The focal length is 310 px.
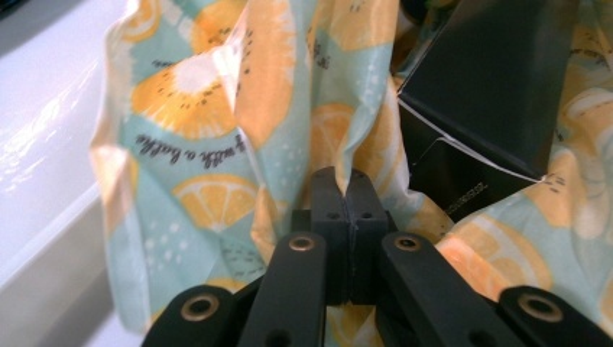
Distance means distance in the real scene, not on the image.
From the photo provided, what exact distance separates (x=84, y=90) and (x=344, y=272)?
148 millimetres

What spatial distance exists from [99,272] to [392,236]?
92 mm

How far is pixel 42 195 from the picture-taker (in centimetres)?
11.9

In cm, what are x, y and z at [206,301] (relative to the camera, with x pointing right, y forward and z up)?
(-1.9, 6.1, -2.5)

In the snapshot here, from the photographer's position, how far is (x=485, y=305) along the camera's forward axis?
0.175 feet

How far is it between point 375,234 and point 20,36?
198 millimetres

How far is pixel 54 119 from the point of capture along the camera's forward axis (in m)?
0.14

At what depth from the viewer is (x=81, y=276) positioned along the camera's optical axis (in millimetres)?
107

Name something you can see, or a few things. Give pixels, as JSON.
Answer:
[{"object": "cloth bag", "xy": [203, 145]}, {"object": "black box", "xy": [498, 94]}]

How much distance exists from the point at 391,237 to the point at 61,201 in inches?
4.84

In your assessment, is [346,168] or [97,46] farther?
[97,46]

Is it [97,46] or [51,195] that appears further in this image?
[97,46]

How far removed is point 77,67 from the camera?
15.3cm

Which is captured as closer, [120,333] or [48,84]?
[120,333]

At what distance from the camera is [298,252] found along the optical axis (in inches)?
2.73

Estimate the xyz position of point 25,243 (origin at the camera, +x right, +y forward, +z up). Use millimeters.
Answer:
(-100, 110, -25)

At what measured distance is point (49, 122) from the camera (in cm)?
13.6

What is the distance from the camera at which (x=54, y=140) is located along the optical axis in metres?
0.13
